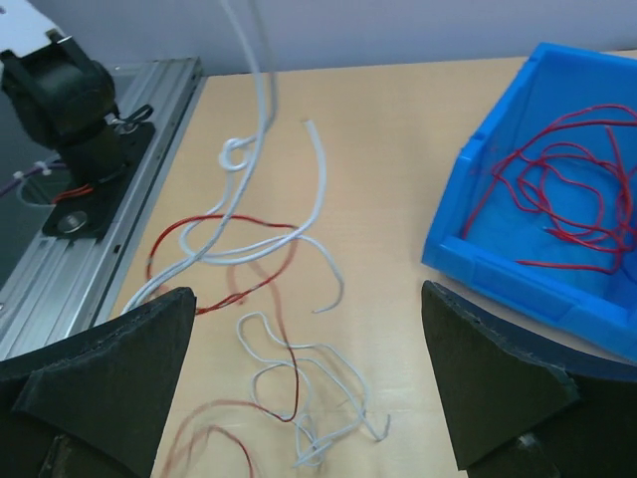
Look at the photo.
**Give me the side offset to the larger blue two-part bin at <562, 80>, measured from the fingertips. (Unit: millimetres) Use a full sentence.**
The side offset from the fingertips to the larger blue two-part bin at <562, 80> works out to 238 millimetres to the right.

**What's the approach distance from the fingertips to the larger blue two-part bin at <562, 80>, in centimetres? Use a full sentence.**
The gripper's remaining advance to be level with the larger blue two-part bin at <562, 80> is 27.4 centimetres.

